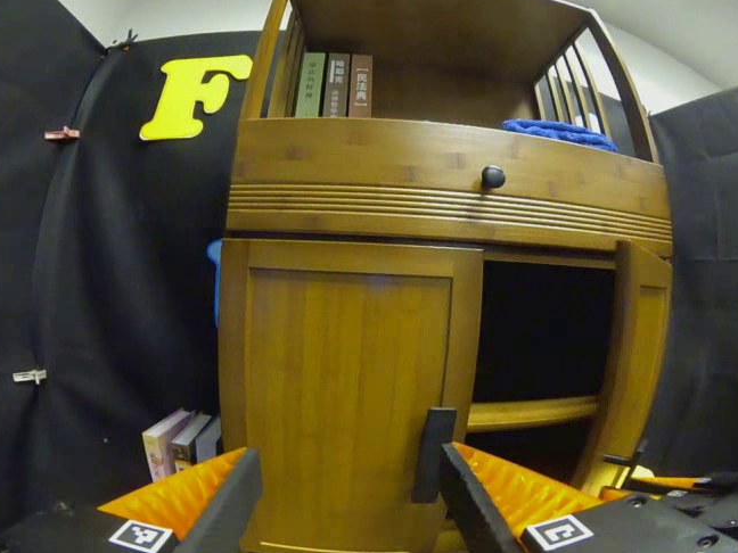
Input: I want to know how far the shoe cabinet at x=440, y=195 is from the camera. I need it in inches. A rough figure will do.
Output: 14 in
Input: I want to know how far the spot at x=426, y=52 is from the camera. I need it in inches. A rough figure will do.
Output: 26 in
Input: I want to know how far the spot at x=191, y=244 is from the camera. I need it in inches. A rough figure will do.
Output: 31 in
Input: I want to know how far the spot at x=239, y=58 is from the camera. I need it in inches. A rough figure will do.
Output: 31 in
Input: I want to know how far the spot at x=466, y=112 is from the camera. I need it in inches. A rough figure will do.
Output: 29 in
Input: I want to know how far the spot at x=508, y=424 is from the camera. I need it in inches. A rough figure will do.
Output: 15 in
